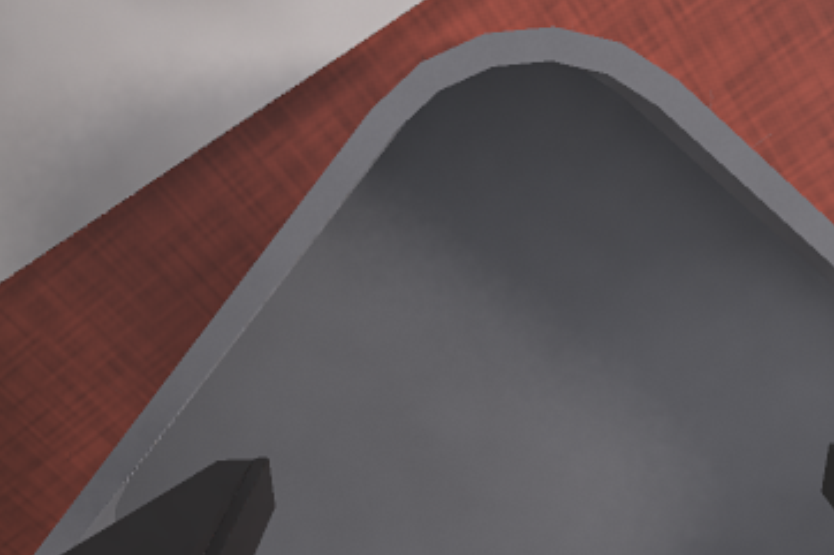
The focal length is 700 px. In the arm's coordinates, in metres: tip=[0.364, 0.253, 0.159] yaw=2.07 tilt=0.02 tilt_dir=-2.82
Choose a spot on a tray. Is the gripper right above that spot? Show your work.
Tray: at (556, 466)
Spot straight below the gripper: (520, 298)
Offset right in the picture ≈ 0.011 m
Offset up in the picture ≈ -0.054 m
Picture right, in the arm's axes = (cos(yaw), sin(yaw)) = (cos(2.07), sin(2.07)) = (-0.479, 0.878)
Picture up, in the arm's axes = (-sin(yaw), cos(yaw)) = (-0.878, -0.479)
Move = offset right × picture right + offset up × picture up = 0.011 × (-0.479, 0.878) + (-0.054) × (-0.878, -0.479) = (0.042, 0.036) m
New position = tip + move = (0.364, 0.253) + (0.042, 0.036) = (0.406, 0.289) m
Distance to move = √(0.042² + 0.036²) = 0.055 m
Lined up (within 0.02 m)? 0.055 ≥ 0.02, so no
